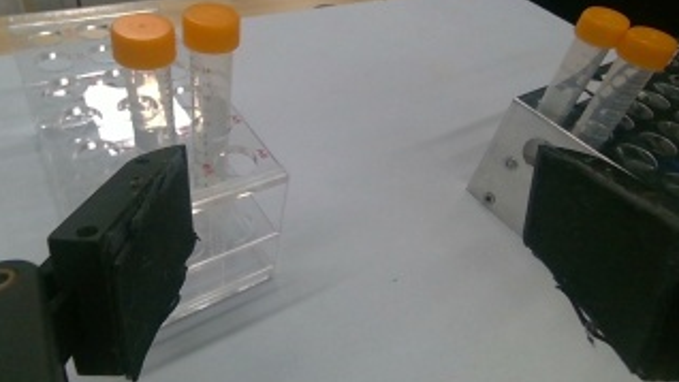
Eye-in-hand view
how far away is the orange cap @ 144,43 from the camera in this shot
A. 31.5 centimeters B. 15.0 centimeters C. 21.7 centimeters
B
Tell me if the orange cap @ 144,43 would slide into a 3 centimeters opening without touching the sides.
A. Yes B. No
A
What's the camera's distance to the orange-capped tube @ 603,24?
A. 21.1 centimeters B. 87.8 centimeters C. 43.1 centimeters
A
